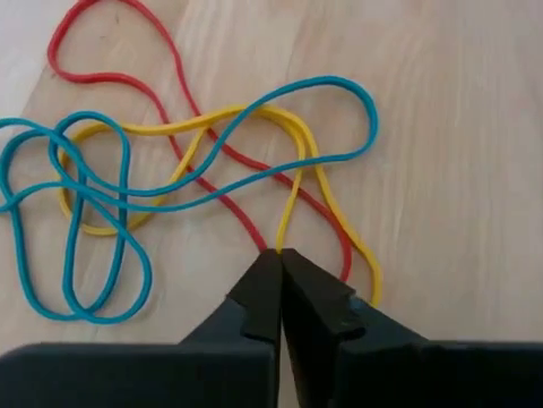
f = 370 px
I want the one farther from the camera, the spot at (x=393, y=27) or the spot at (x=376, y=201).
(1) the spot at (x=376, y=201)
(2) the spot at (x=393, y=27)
2
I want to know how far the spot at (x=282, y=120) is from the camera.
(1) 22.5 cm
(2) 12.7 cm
2
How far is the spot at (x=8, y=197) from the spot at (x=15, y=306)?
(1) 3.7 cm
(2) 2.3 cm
1
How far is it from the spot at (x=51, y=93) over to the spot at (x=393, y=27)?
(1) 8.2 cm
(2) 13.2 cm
2
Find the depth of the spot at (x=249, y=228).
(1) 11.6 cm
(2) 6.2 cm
1
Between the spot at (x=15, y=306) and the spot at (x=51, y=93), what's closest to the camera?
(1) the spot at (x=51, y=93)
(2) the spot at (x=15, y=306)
2
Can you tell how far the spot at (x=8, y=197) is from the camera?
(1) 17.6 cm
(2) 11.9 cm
2
